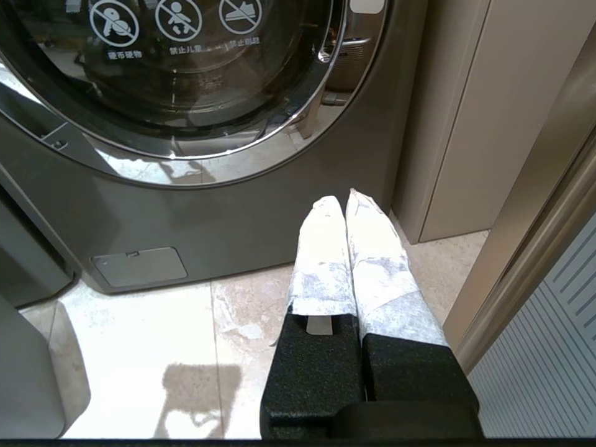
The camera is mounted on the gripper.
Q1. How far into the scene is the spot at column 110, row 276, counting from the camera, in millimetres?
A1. Roughly 822 millimetres.

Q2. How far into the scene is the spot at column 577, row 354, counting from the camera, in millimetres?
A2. Roughly 356 millimetres.

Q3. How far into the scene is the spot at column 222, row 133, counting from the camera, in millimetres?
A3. Roughly 611 millimetres.

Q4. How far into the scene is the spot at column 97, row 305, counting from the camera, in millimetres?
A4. Roughly 873 millimetres.

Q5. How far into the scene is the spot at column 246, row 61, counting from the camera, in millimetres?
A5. Roughly 544 millimetres.

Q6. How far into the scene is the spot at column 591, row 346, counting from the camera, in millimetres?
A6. Roughly 336 millimetres.

